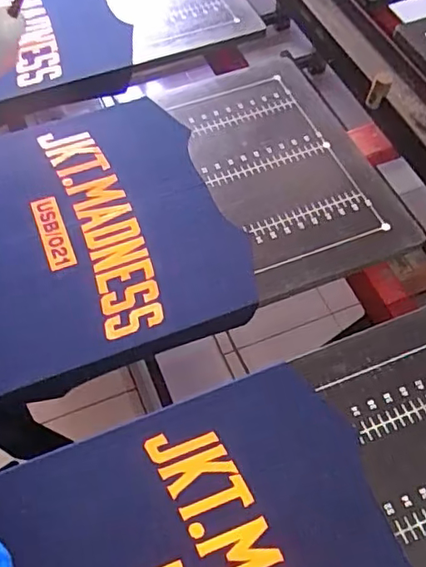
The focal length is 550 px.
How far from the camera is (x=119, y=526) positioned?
0.541 meters

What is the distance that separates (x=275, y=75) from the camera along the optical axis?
0.912m

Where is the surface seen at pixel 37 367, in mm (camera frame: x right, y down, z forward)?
(-200, 96, 622)

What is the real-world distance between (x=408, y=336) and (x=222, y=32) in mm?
630

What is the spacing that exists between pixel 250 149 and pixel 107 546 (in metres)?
0.560

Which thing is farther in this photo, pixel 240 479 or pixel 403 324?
pixel 403 324

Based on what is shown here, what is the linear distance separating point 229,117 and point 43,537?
0.624 m

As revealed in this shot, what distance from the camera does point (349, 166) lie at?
785 millimetres

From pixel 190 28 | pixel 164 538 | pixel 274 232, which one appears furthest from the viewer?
pixel 190 28

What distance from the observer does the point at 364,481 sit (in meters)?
0.568

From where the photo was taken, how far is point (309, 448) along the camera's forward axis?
58.3cm

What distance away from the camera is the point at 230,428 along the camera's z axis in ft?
1.945

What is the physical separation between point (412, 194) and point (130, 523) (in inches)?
24.46

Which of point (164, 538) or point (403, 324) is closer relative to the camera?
point (164, 538)

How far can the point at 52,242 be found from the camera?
2.362ft

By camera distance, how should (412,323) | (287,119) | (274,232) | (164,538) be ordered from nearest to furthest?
(164,538) < (412,323) < (274,232) < (287,119)

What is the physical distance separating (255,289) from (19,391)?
0.994 feet

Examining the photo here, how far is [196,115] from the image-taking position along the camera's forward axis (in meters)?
0.868

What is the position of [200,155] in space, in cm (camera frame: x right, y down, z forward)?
(-1.8, -18.6, 80.4)

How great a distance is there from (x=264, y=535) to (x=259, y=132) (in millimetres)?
559

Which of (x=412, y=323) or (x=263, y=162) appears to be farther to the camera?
(x=263, y=162)

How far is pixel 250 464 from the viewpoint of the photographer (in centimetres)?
57.5

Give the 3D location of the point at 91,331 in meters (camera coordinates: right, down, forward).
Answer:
(-0.144, 0.057, 0.650)
